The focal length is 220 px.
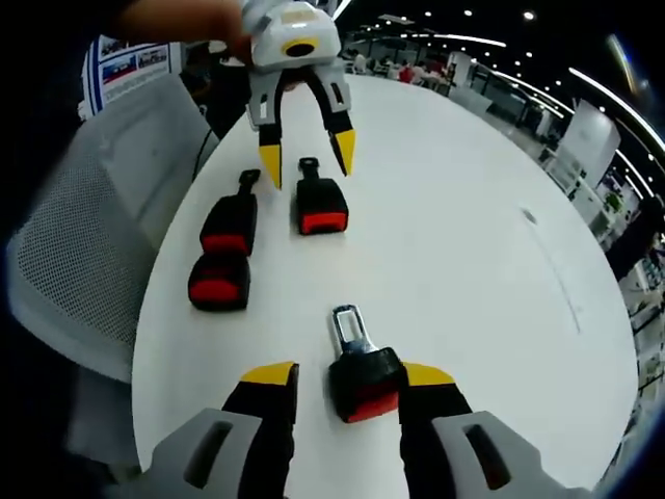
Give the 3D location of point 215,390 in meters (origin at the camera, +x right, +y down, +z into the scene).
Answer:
(-0.097, 0.104, 0.131)

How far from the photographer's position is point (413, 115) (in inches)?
22.83

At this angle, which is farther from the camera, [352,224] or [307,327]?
[352,224]

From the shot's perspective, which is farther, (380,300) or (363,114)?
(363,114)

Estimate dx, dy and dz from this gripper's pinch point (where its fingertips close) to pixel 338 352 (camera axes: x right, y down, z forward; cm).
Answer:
(-0.5, 1.3, 3.8)

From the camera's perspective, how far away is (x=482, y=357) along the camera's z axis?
0.167m

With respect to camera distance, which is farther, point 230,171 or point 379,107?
point 379,107

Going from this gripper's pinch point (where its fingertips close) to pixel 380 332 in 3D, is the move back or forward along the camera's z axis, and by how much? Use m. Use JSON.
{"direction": "forward", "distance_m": 0.052}

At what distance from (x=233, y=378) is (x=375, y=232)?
0.202m

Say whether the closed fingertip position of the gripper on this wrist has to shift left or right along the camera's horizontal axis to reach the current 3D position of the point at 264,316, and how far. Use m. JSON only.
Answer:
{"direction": "left", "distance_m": 0.067}

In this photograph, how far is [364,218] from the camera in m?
0.254

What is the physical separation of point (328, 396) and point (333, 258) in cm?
12.7

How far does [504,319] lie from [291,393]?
23.7 cm

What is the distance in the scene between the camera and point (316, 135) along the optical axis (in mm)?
385

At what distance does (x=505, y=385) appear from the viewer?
14.8 cm

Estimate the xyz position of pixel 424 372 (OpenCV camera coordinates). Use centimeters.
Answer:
(4.0, 5.4, 8.9)

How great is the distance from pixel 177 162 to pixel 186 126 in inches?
3.14

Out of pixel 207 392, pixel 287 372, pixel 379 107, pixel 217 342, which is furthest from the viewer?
pixel 379 107

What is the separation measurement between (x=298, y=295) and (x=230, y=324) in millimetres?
66

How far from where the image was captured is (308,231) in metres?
0.220

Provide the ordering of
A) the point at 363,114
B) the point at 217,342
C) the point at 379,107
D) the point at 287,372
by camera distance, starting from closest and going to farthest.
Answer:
the point at 287,372
the point at 217,342
the point at 363,114
the point at 379,107

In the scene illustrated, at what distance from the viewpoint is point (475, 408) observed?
13.7 centimetres

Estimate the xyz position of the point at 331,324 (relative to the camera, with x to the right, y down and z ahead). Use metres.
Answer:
(-0.006, 0.055, 0.177)

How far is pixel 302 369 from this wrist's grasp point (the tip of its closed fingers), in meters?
0.048

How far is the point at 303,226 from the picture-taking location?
0.703 feet

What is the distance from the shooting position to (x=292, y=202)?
0.259m

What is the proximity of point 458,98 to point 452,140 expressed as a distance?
122.0cm
